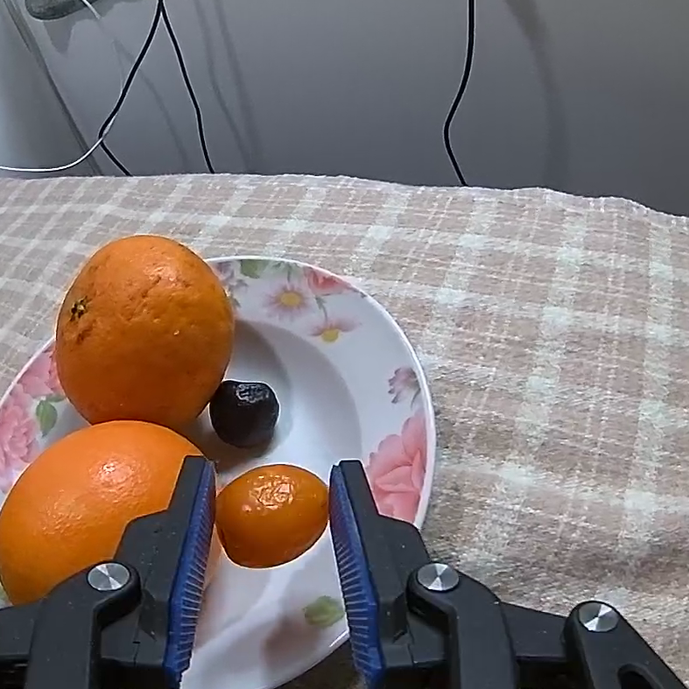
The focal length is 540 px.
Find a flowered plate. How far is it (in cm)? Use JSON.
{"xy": [342, 368], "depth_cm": 19.4}
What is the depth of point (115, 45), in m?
0.493
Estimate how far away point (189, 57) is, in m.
0.472
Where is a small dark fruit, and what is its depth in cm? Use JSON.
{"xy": [245, 411], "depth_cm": 19.3}
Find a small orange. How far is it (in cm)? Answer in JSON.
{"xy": [270, 514], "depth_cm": 11.9}
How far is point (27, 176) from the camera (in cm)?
58.6
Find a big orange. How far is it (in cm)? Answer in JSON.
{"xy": [143, 340], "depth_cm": 16.7}
